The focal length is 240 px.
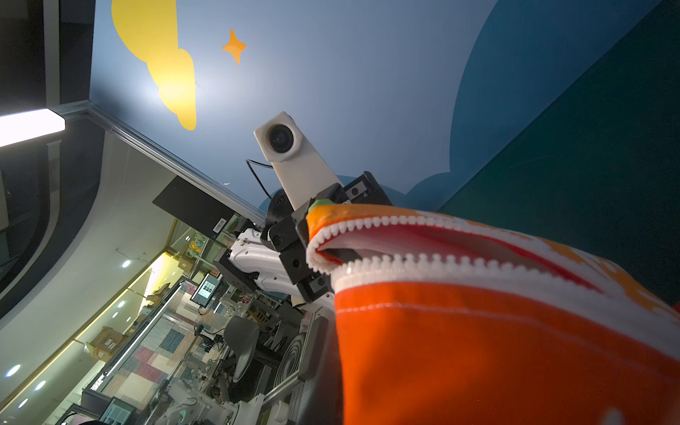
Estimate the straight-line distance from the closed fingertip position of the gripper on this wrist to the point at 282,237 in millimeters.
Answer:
104

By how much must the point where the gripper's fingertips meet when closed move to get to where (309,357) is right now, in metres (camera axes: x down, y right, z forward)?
(0.393, -0.097, 0.603)

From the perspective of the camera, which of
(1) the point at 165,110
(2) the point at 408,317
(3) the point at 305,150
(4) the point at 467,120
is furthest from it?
(1) the point at 165,110

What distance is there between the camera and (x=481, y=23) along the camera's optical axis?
18.68 inches

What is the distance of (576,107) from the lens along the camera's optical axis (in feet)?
1.401

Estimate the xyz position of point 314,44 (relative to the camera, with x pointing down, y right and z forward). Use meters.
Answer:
(-0.321, -0.063, 0.540)

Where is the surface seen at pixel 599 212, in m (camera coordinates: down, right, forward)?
(0.021, 0.336, 0.311)

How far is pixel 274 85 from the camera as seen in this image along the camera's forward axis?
0.596 metres

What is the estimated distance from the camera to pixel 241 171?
0.733 m

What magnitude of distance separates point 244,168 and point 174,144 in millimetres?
224

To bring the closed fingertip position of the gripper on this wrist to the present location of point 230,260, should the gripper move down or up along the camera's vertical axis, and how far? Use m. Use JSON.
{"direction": "down", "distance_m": 0.062}

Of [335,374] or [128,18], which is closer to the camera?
[335,374]

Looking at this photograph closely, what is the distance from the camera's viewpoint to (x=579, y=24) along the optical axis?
44.5 cm

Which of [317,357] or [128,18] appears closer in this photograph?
[317,357]

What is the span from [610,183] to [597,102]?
0.168 meters

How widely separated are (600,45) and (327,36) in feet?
1.750

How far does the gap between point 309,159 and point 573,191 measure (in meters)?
0.404

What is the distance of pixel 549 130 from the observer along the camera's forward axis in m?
0.452

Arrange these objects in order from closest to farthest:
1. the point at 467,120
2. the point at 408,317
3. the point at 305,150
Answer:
the point at 408,317 → the point at 305,150 → the point at 467,120

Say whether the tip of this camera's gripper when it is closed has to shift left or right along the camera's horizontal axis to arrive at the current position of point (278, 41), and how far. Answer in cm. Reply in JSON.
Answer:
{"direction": "left", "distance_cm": 14.5}

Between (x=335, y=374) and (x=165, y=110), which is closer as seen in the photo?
(x=335, y=374)

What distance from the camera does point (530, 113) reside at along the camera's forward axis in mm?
524

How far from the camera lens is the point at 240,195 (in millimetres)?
771

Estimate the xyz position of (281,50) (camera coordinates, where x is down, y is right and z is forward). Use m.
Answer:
(-0.317, -0.142, 0.557)

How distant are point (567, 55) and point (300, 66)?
1.807 ft

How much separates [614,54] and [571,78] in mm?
66

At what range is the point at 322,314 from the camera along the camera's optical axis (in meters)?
0.879
